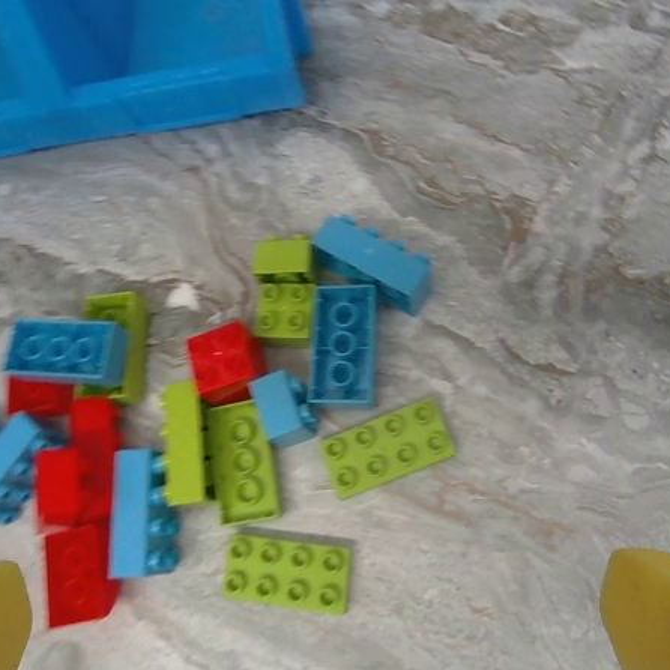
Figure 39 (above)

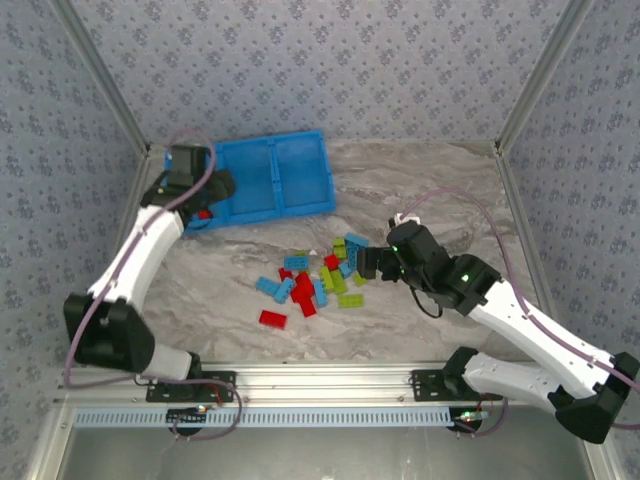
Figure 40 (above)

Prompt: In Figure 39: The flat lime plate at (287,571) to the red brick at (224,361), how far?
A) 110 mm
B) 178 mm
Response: A) 110 mm

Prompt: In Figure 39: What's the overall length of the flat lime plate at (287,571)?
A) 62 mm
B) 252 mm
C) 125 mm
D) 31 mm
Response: A) 62 mm

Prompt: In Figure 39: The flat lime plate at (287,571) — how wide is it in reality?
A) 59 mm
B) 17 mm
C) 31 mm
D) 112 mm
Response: C) 31 mm

